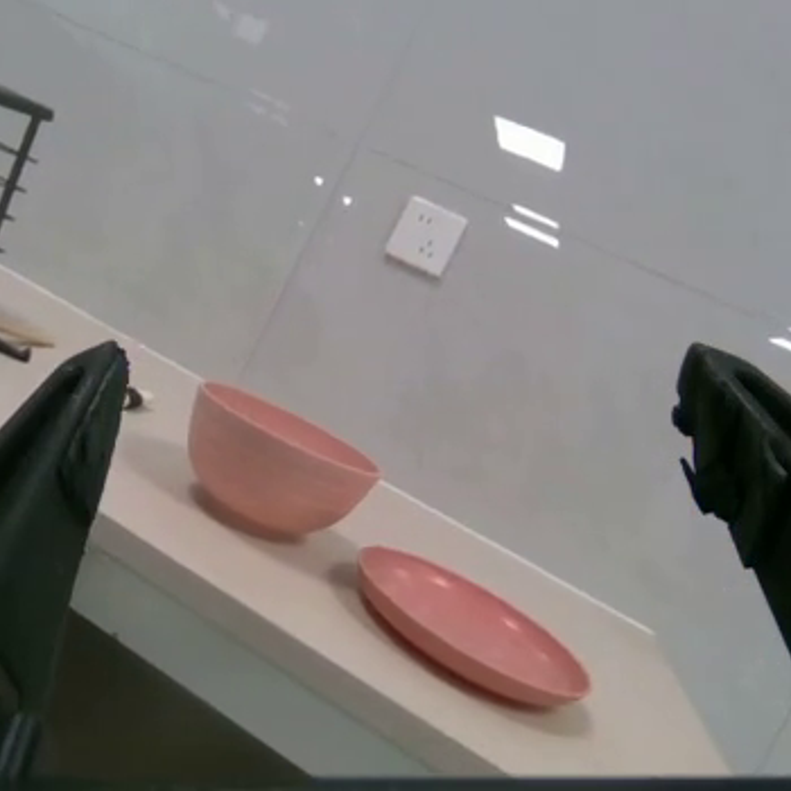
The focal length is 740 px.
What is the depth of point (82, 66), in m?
1.103
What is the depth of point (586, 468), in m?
0.904
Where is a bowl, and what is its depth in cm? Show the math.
Pixel: (283, 457)
Endpoints: (189, 432), (348, 512)
Size in the image = √((348 − 189)² + (512 − 432)²) = 178 px
Real size ≈ 12.1 cm
Distance = focal length × real size ÷ size in the image = 740 × 12.1 ÷ 178 = 50.3 cm
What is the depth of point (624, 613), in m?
0.894
